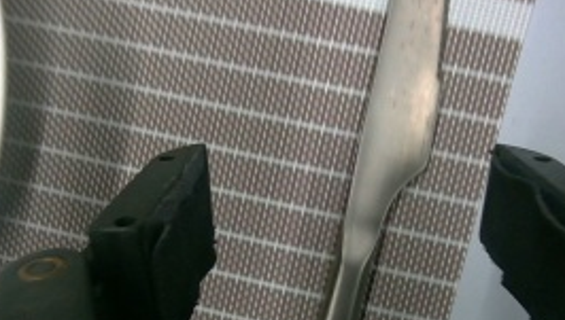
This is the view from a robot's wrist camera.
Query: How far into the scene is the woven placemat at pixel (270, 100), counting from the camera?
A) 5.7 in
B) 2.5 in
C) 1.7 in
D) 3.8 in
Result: A
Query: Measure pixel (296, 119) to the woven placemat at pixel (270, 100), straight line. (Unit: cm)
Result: 1.0 cm
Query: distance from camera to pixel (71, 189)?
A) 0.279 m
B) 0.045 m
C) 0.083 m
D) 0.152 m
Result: D
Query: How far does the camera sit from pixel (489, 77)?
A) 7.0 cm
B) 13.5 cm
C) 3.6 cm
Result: B
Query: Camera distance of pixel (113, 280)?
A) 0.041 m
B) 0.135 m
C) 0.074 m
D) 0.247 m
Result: C
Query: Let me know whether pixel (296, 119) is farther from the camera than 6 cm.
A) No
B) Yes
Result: B
